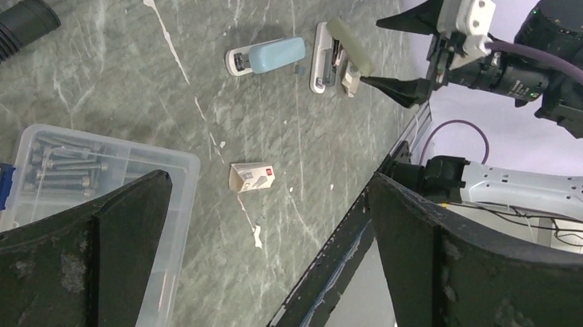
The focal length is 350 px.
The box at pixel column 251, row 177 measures 3 centimetres across.
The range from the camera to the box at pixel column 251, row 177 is 39 centimetres.
